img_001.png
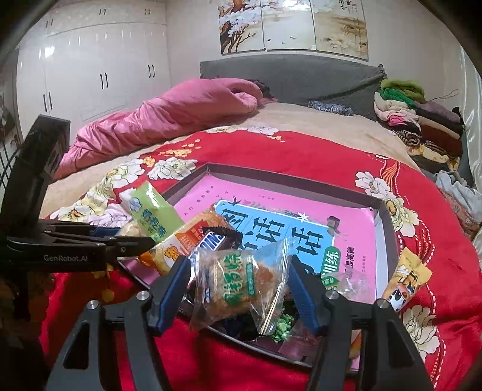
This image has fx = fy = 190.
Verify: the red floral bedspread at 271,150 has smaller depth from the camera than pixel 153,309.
No

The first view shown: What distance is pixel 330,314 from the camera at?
About 6.1 centimetres

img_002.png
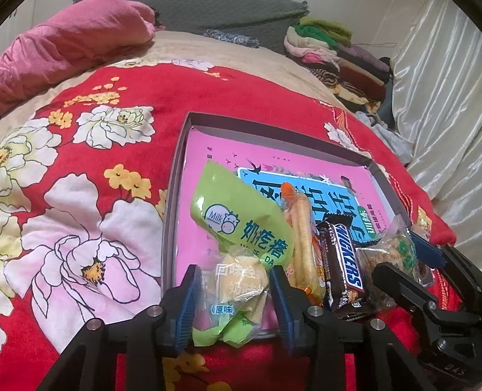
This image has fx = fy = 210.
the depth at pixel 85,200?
About 13.5 centimetres

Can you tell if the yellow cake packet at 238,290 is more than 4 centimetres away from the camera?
Yes

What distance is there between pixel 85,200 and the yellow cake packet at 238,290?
About 13.7 centimetres

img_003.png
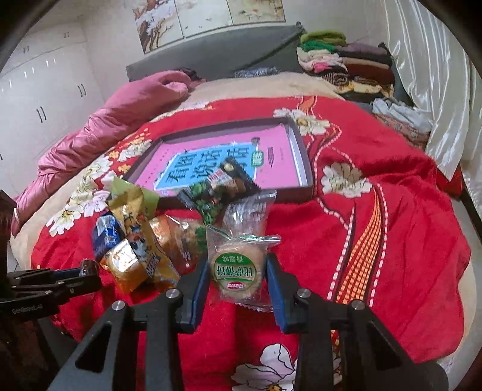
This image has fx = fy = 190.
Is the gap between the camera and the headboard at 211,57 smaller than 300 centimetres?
Yes

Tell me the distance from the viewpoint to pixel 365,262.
About 13.8 centimetres

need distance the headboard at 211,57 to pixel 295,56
About 89.8 centimetres

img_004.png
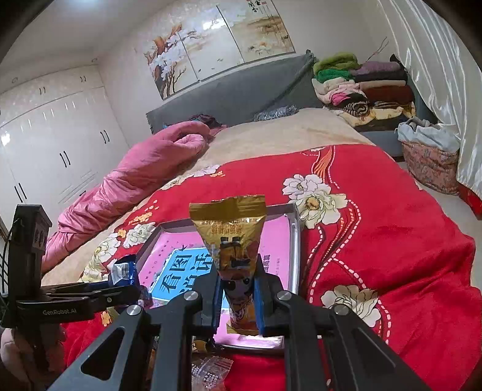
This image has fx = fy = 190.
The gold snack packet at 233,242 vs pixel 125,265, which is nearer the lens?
The gold snack packet at 233,242

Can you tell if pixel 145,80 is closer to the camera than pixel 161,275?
No

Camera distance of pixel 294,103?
About 171.1 centimetres

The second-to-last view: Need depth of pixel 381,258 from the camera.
About 13.6 centimetres

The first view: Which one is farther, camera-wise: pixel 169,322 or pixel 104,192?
Pixel 104,192

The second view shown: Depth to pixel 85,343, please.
About 4.5 centimetres

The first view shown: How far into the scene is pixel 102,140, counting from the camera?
About 54.9 centimetres

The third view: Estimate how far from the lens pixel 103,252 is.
About 18.3 centimetres

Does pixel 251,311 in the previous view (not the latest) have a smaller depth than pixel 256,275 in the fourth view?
No

